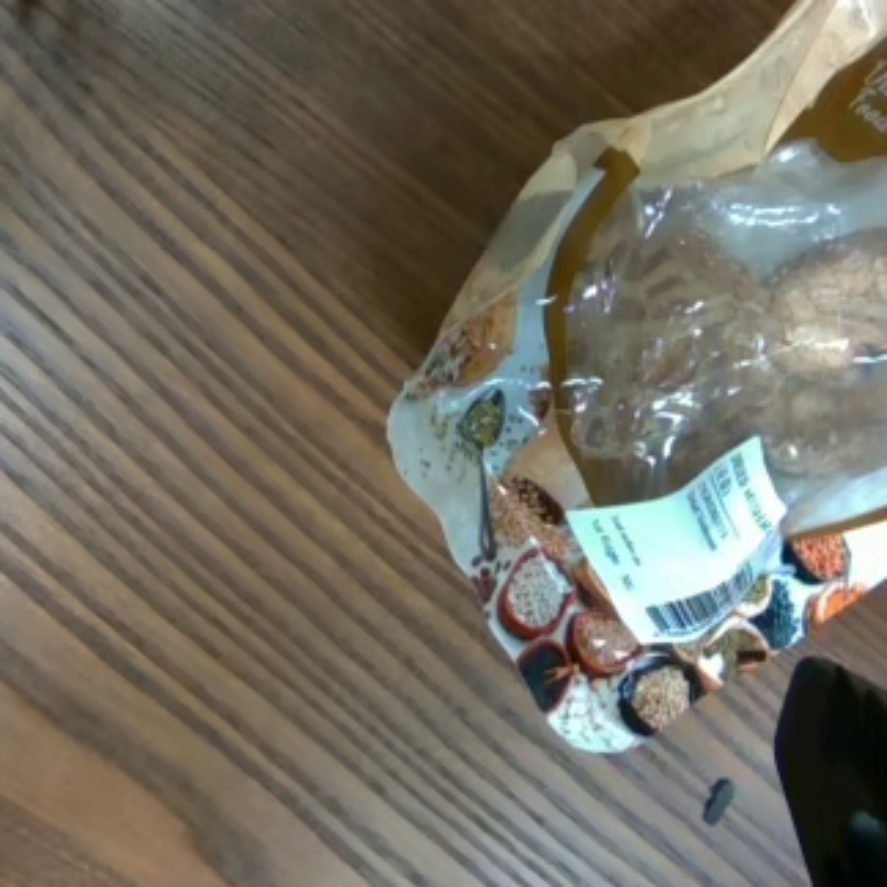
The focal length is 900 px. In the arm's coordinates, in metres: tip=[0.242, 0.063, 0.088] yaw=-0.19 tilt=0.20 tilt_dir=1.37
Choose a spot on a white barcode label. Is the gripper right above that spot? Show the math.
White barcode label: at (679, 547)
Where the gripper would land: (334, 430)
Offset right in the image ≈ 0.068 m
Offset up in the image ≈ -0.015 m
Image right, in the arm's axes = (cos(yaw), sin(yaw)) = (cos(-0.19), sin(-0.19)) = (0.982, -0.189)
Image up, in the arm's axes = (-sin(yaw), cos(yaw)) = (0.189, 0.982)
Move = offset right × image right + offset up × image up = 0.068 × (0.982, -0.189) + (-0.015) × (0.189, 0.982) = (0.064, -0.028) m
Target = tip + move = (0.242, 0.063) + (0.064, -0.028) = (0.306, 0.035) m
Length of the move = √(0.064² + (-0.028)²) = 0.070 m
Lined up (within 0.02 m)? 0.070 ≥ 0.02, so no
